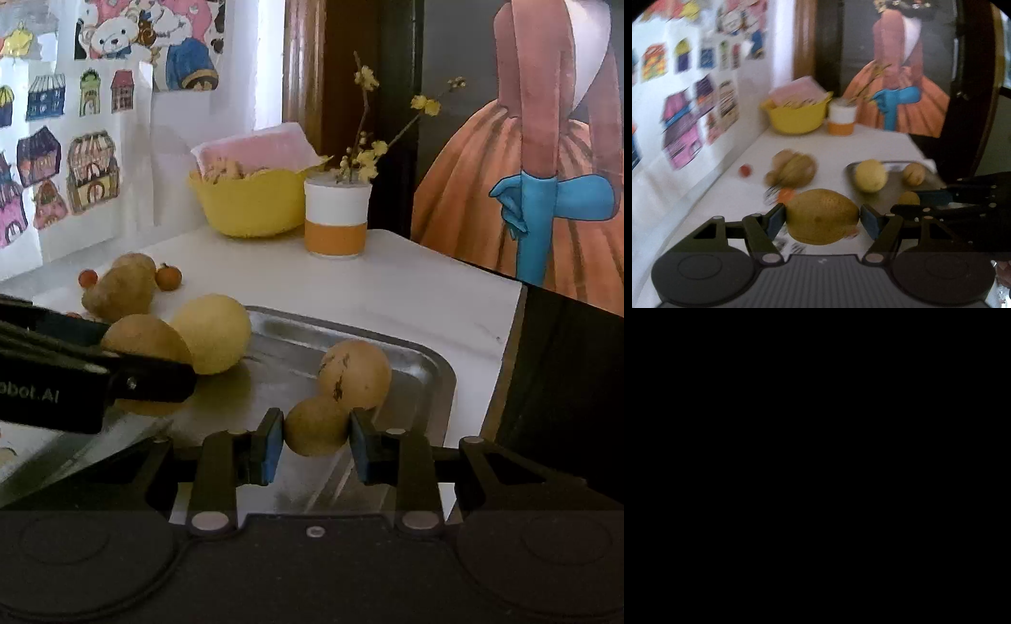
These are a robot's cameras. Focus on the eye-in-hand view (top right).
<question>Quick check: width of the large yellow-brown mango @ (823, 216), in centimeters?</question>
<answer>About 6.2 cm, judging by the image.</answer>
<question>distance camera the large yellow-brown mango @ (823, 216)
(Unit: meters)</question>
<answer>I'd say 0.132 m.</answer>
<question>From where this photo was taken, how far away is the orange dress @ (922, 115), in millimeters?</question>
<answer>It's roughly 784 mm from the lens.</answer>
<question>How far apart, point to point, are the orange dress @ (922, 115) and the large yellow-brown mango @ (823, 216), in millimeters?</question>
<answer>About 885 mm, straight-line.</answer>
